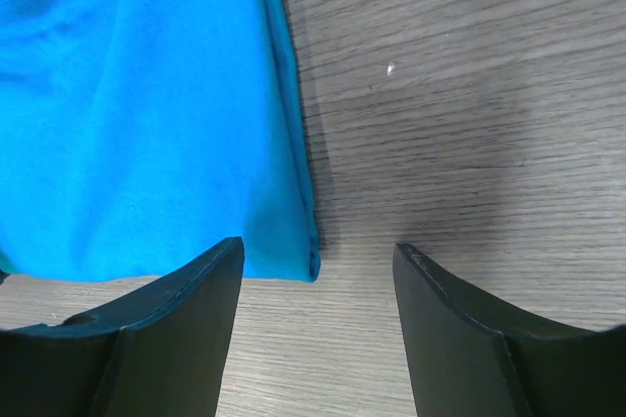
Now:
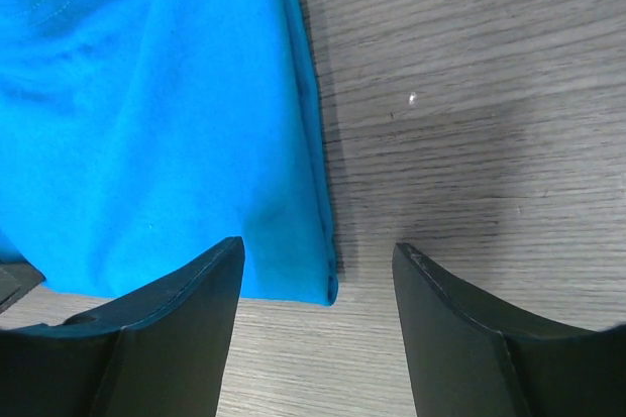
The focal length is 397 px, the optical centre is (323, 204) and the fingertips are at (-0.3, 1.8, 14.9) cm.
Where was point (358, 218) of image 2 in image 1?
[340, 193]
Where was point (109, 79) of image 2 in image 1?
[85, 56]
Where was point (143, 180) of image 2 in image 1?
[124, 160]
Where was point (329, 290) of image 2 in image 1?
[311, 267]
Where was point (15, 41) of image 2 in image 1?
out of view
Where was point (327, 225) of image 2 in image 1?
[309, 202]
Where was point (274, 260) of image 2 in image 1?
[257, 240]
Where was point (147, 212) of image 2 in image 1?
[128, 193]
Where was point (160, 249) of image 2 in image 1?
[142, 231]
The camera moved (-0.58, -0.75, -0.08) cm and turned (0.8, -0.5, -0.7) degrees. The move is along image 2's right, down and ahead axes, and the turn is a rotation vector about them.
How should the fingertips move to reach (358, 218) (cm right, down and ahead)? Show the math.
Same point in image 1: (340, 193)
Lens distortion: small
Without the rotation = (340, 193) rotated by (-0.8, 0.5, 0.7) degrees = (344, 199)
Parallax in y = 199 - 218 = -19 px
Pixels from centre = 199 - 204 = -5 px
Depth = (focal length · move down - pixels from centre · move ahead) / parallax = (397 · (-0.75) - (-5) · (-0.08)) / (-19) = (-297.75 - 0.4) / (-19) = -298.15 / (-19) = 15.7 cm
Right of the camera = (x - centre x) · depth / focal length = (358 - 323) · 15.7 / 397 = 1.4 cm
Down from the camera = (y - centre y) · depth / focal length = (218 - 204) · 15.7 / 397 = 0.6 cm
From the fingertips = (right, down, depth) - fingertips = (1.4, 0.6, 15.7) - (-0.3, 1.8, 14.9) = (1.7, -1.2, 0.8) cm
Would the fingertips close on that exact spot? maybe
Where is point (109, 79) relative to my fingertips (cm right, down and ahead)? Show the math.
Same point in image 1: (85, 56)
Lens distortion: small
Without the rotation = (85, 56) rotated by (-0.8, 0.5, 0.7) degrees = (93, 60)
Parallax in y = 60 - 79 = -19 px
Pixels from centre = 60 - 204 = -144 px
Depth = (focal length · move down - pixels from centre · move ahead) / parallax = (397 · (-0.75) - (-144) · (-0.08)) / (-19) = (-297.75 - 11.52) / (-19) = -309.27 / (-19) = 16.3 cm
Right of the camera = (x - centre x) · depth / focal length = (109 - 323) · 16.3 / 397 = -8.8 cm
Down from the camera = (y - centre y) · depth / focal length = (79 - 204) · 16.3 / 397 = -5.1 cm
From the fingertips = (right, down, depth) - fingertips = (-8.8, -5.1, 16.3) - (-0.3, 1.8, 14.9) = (-8.5, -6.9, 1.4) cm
Would the fingertips close on that exact spot? no
